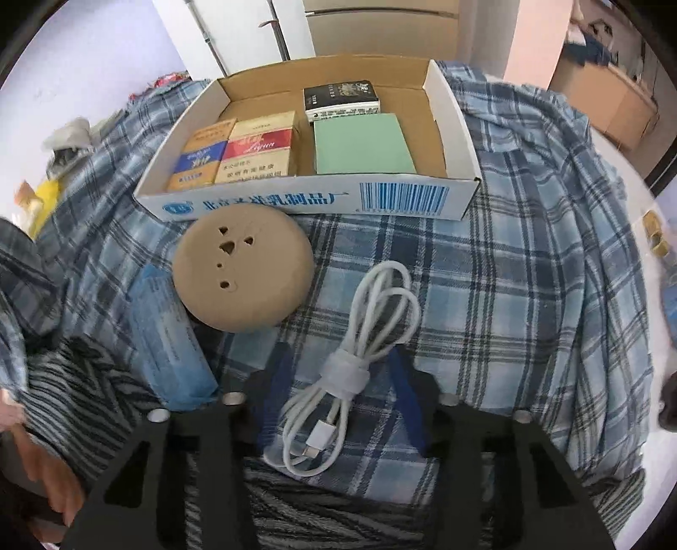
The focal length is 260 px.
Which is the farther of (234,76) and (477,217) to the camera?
(234,76)

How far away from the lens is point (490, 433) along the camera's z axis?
0.187ft

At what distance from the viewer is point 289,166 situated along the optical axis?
15.9cm

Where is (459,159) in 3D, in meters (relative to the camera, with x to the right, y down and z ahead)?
(0.077, -0.074, 0.142)

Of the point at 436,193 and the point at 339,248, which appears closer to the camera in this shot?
the point at 436,193

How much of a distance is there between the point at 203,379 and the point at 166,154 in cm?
19.4

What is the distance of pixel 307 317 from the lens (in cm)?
14.5

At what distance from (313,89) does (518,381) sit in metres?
0.278

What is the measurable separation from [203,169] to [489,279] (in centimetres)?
21.8

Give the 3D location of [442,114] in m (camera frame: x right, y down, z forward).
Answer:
(0.085, -0.132, 0.172)

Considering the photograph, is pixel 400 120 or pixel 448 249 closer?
pixel 448 249

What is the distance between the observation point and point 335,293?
149 mm

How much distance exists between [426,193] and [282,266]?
3.40 inches

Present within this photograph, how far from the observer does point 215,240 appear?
13.5cm

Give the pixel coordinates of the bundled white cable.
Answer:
(338, 373)

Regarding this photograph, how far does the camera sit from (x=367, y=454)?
4.39 inches

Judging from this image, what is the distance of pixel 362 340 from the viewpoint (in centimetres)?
12.6

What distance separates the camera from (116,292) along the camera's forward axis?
169mm
